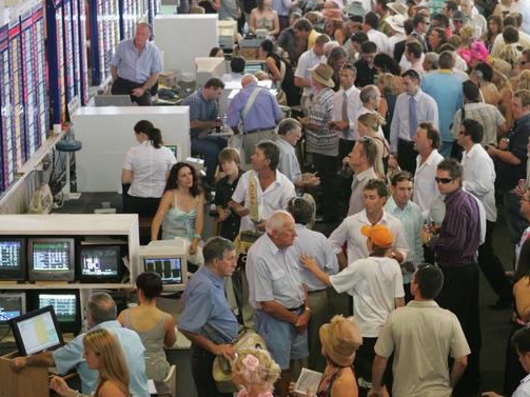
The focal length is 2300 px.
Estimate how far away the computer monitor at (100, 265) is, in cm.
1330.1
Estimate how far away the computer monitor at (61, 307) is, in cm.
1348.9
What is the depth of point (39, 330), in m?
12.333
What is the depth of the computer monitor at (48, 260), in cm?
1334.2
